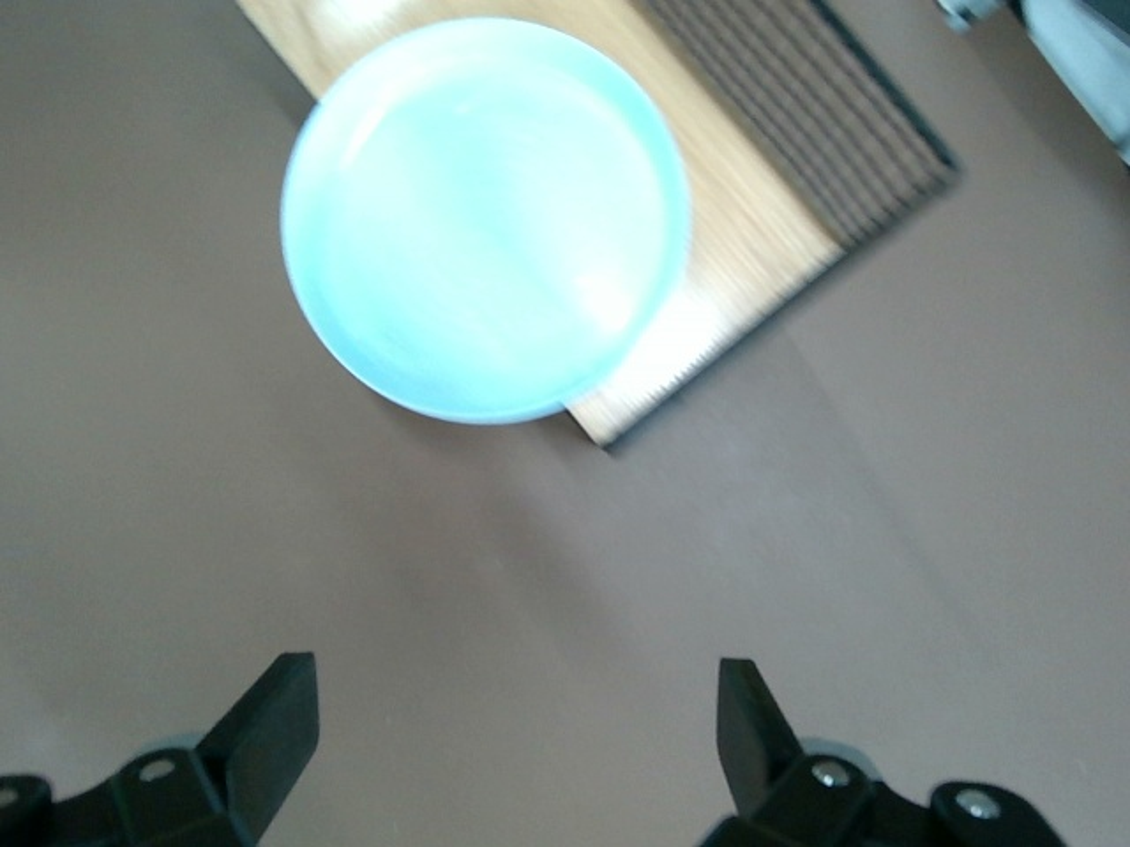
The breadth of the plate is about 18.1 cm.
